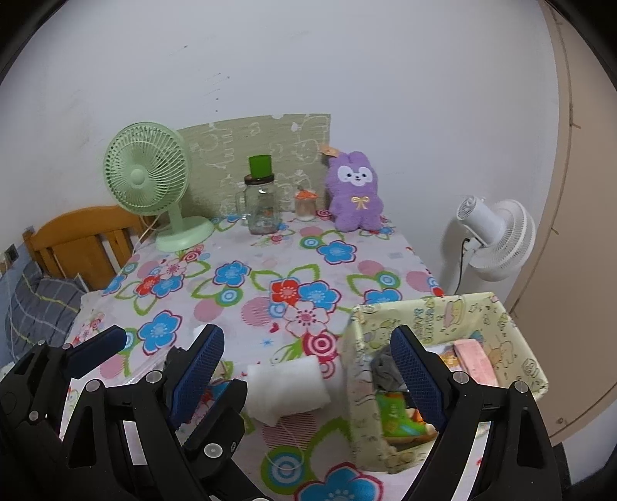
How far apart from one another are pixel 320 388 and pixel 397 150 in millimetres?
642

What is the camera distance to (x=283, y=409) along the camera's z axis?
0.21m

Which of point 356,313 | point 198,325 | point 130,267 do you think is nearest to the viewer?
point 356,313

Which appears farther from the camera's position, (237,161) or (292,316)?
(237,161)

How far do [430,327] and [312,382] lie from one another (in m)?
0.15

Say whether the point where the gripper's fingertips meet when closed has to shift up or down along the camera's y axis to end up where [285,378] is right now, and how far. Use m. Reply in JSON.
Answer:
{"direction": "down", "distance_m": 0.090}

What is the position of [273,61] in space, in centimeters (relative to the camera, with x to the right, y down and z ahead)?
(-8.3, -51.9, 43.7)

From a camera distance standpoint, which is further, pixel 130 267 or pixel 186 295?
pixel 130 267

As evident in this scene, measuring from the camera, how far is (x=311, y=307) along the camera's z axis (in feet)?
1.20

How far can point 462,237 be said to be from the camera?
78.2 centimetres

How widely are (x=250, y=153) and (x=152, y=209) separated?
299 millimetres

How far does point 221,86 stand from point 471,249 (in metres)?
0.87

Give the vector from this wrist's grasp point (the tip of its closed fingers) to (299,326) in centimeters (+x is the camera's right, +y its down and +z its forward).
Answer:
(-1.2, 5.3, 20.6)

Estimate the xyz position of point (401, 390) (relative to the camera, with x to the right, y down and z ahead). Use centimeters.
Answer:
(10.0, 13.3, 21.0)

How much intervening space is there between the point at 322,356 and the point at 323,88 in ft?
2.00

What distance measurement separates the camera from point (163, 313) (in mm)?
353

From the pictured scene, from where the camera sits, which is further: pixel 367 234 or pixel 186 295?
pixel 367 234

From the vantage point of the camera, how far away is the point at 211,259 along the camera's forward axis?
48.3 cm

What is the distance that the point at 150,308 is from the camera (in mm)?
360

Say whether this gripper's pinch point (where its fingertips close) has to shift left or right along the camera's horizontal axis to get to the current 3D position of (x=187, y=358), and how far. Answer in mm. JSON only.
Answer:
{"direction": "left", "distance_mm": 50}

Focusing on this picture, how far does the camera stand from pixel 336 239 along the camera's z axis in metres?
0.54

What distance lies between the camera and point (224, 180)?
0.62 metres

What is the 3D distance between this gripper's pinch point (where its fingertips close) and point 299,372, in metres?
0.15

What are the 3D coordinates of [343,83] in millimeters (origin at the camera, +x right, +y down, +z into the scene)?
(97, -474, 485)

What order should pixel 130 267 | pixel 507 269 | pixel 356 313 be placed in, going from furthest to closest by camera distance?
pixel 507 269, pixel 130 267, pixel 356 313

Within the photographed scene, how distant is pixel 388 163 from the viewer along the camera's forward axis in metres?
0.62

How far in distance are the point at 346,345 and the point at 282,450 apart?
5.31 inches
